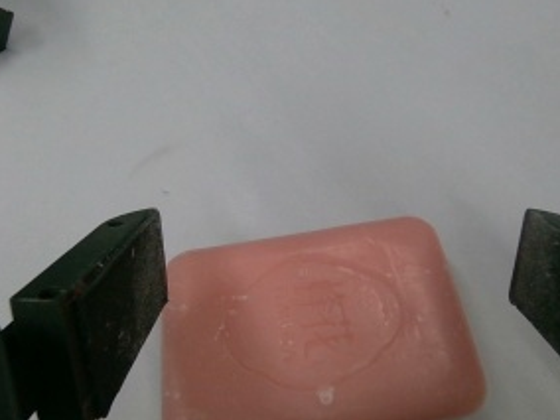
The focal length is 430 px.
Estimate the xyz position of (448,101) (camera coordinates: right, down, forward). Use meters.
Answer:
(0.070, -0.045, 0.174)

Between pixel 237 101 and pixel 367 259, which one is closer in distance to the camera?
pixel 367 259

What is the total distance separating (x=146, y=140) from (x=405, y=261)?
0.383 feet

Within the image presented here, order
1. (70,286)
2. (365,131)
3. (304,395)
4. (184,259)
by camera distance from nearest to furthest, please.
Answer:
(70,286)
(304,395)
(184,259)
(365,131)

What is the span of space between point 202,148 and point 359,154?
6.2 centimetres

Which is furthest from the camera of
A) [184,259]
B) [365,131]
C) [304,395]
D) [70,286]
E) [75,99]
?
[75,99]

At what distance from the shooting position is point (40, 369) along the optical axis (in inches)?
2.64

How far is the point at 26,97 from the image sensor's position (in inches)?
7.72

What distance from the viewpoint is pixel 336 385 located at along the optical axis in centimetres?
9.7

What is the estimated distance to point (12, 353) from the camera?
65 mm

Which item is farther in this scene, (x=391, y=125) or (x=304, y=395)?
(x=391, y=125)

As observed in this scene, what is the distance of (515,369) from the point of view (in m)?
0.120

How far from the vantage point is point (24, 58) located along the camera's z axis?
211 millimetres

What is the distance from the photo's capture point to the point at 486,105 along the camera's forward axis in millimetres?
172

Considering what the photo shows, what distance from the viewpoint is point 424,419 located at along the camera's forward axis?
9.7cm

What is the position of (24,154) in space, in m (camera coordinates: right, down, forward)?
(-0.103, -0.022, 0.178)

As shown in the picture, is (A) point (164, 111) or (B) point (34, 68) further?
(B) point (34, 68)

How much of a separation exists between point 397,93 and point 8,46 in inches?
7.42

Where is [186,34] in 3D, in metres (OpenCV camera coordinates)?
(-0.045, -0.085, 0.210)

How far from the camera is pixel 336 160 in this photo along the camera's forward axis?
6.45 inches

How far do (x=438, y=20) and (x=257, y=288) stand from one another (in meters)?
0.165

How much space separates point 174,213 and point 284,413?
0.086 meters

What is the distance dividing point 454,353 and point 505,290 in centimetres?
4.6
